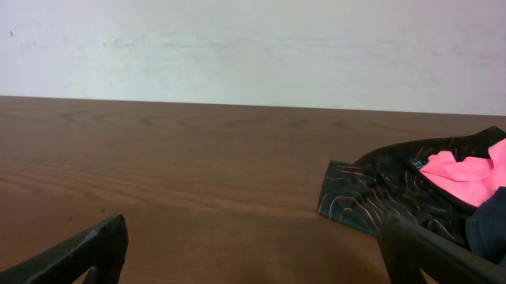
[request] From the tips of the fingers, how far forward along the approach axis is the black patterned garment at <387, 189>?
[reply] around 0.214m
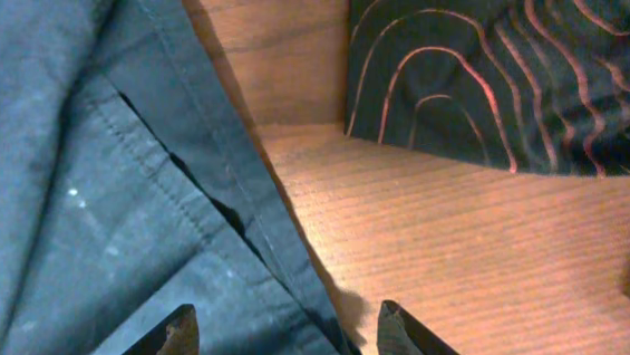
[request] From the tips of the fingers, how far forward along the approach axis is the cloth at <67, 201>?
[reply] around 0.071m
